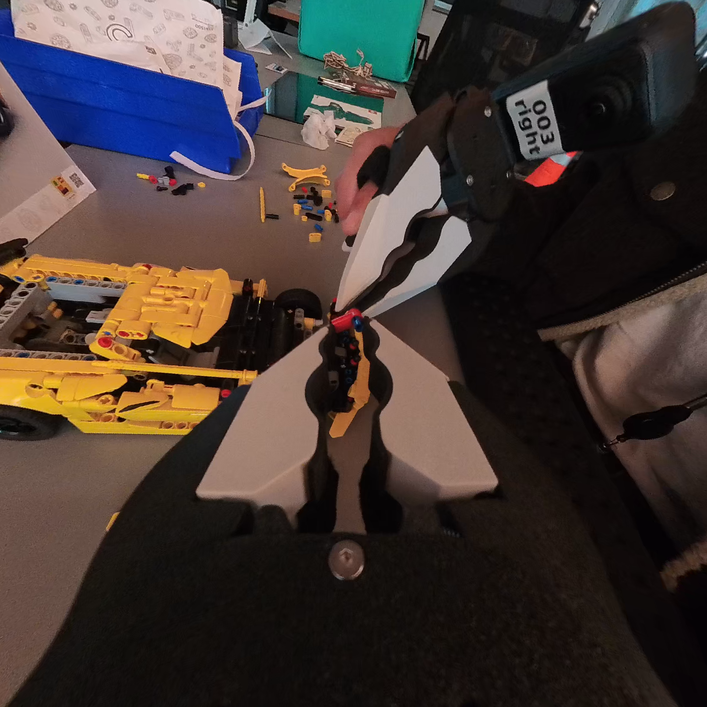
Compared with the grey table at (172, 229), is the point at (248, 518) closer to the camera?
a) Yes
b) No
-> a) Yes
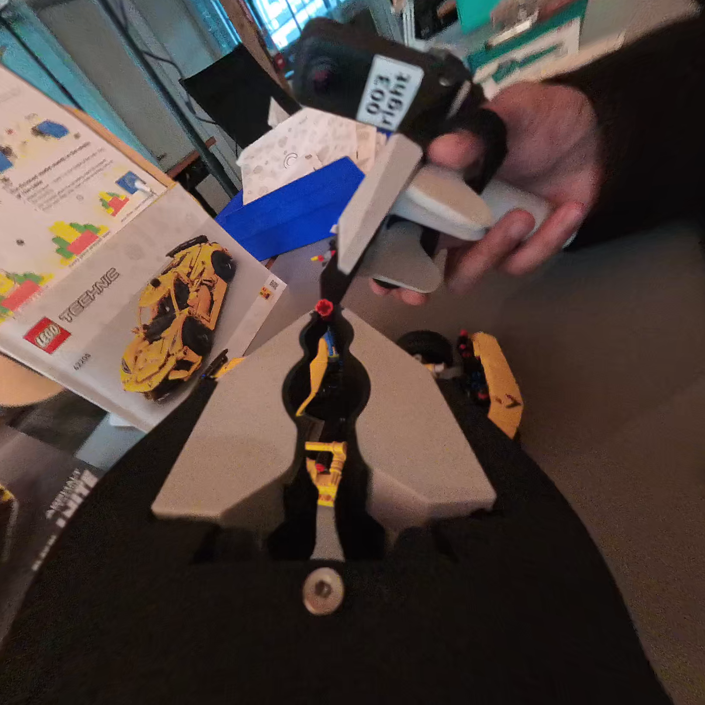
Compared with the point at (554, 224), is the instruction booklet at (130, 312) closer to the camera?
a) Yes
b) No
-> b) No
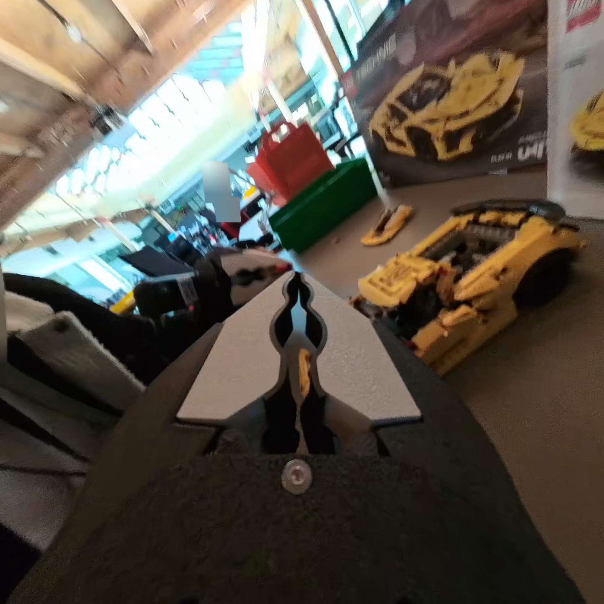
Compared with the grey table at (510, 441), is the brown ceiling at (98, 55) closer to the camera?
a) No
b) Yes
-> a) No
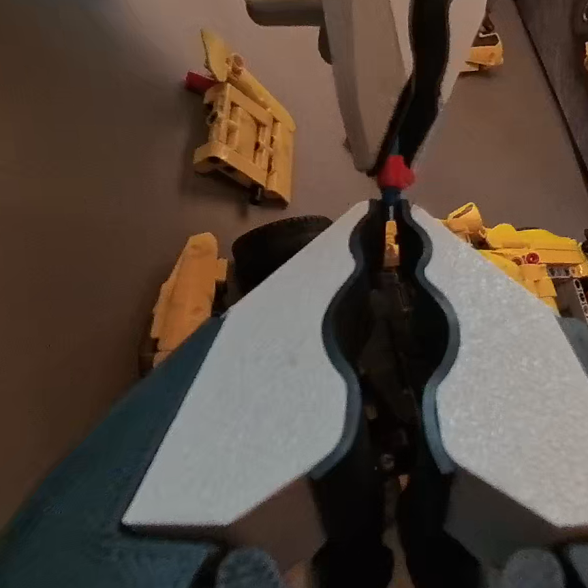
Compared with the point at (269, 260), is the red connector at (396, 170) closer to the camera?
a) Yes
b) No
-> a) Yes
